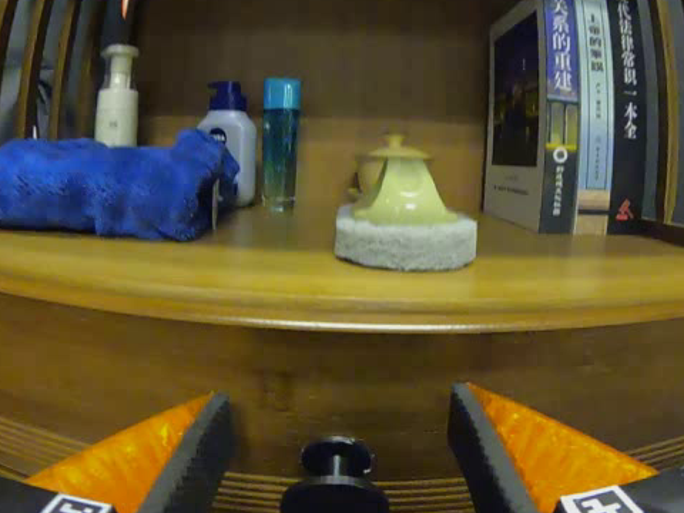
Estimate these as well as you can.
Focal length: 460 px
<question>Compare the depth of the countertop at 332,274 and point 325,89. Which is farther?</question>
<answer>Point 325,89</answer>
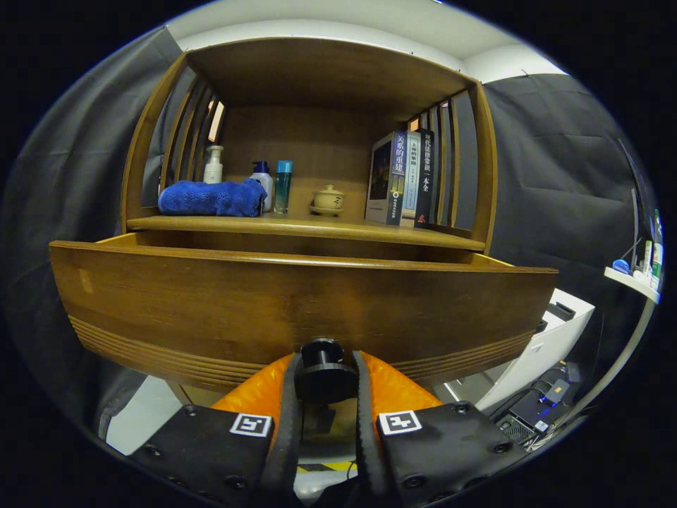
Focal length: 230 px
<question>Compare the depth of the drawer at 265,310 and point 487,237. Which is farther?</question>
<answer>Point 487,237</answer>
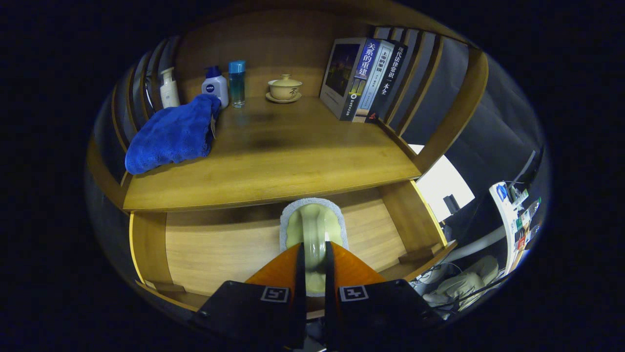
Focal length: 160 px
<question>Compare the depth of point 372,175 and point 278,78. Which is farther?</question>
<answer>Point 278,78</answer>
